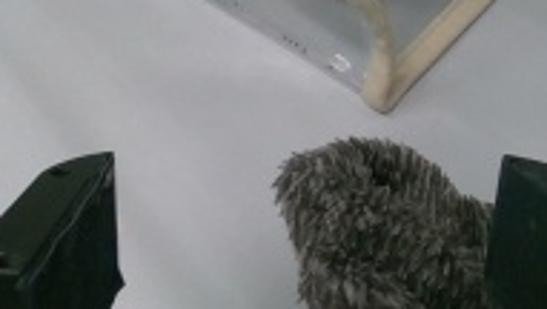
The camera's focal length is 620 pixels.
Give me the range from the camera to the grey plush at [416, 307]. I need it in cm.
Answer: 12.7
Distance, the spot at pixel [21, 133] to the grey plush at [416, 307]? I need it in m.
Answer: 0.188
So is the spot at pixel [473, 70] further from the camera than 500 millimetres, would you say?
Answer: no
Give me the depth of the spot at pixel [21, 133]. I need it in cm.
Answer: 25.3
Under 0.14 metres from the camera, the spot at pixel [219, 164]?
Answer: no
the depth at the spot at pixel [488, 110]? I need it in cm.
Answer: 20.7
